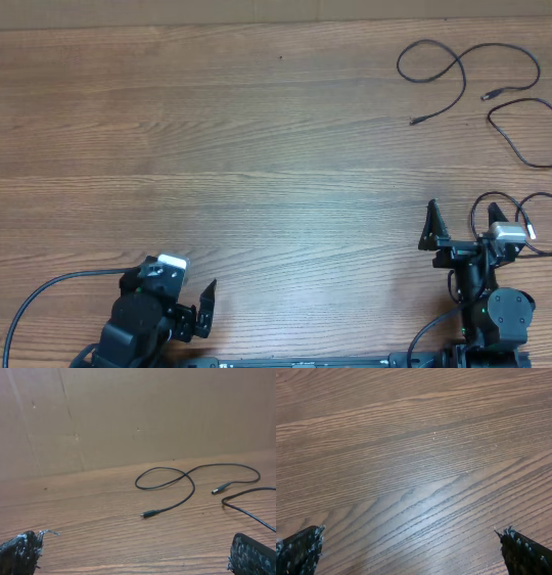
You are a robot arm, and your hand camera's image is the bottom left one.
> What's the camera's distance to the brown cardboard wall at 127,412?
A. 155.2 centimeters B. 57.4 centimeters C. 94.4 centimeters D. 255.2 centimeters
B
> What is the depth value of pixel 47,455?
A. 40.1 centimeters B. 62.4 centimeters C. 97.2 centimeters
B
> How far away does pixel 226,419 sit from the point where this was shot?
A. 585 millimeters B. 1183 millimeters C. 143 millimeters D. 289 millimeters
A
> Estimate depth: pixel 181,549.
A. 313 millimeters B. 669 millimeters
A
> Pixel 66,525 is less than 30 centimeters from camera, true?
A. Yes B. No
B
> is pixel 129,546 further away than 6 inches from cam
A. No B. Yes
B
